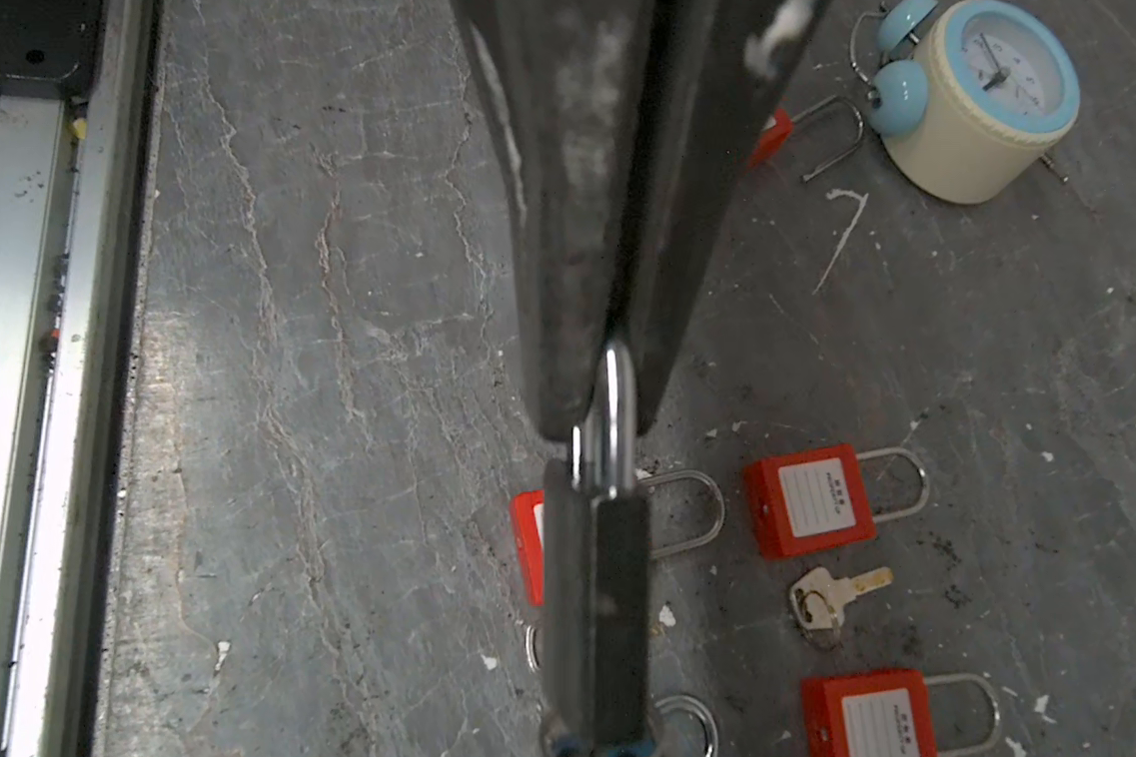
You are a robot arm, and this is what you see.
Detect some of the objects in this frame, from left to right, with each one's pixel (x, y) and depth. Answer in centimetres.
- red padlock: [527, 507], 25.0 cm
- red padlock: [808, 501], 28.0 cm
- brass key: [818, 600], 28.8 cm

